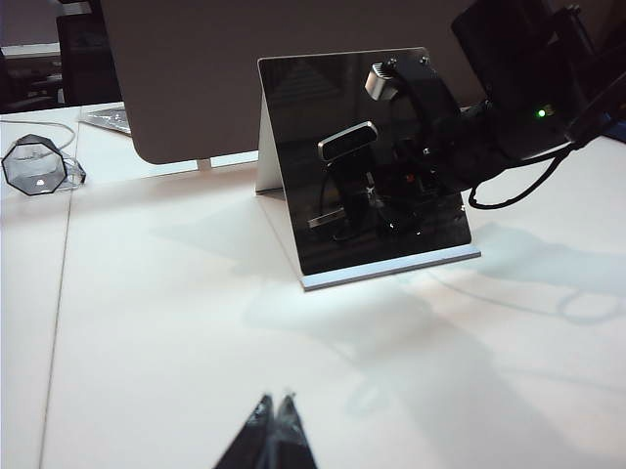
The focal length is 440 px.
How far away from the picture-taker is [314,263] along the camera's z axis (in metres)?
0.44

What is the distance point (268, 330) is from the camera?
0.37m

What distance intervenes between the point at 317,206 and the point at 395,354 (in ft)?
0.56

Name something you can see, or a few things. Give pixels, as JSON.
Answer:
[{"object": "mirror", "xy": [304, 195]}]

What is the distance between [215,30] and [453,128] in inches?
17.40

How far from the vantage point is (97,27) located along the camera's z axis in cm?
208.4

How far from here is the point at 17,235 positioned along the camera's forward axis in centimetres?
54.1

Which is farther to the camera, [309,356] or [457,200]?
[457,200]

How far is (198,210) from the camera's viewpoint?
0.60 m

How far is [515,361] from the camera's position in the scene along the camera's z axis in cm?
33.5

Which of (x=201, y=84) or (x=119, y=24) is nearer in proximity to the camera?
(x=119, y=24)

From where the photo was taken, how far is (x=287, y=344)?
356 mm

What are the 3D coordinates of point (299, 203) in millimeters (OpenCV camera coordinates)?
(-22, -32, 447)

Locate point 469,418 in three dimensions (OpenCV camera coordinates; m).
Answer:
(0.096, 0.119, 0.290)

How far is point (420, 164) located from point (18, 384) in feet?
1.17

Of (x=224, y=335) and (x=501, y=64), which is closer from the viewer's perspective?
(x=501, y=64)

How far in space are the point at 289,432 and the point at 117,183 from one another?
69.7 cm

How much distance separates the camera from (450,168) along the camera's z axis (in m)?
0.37
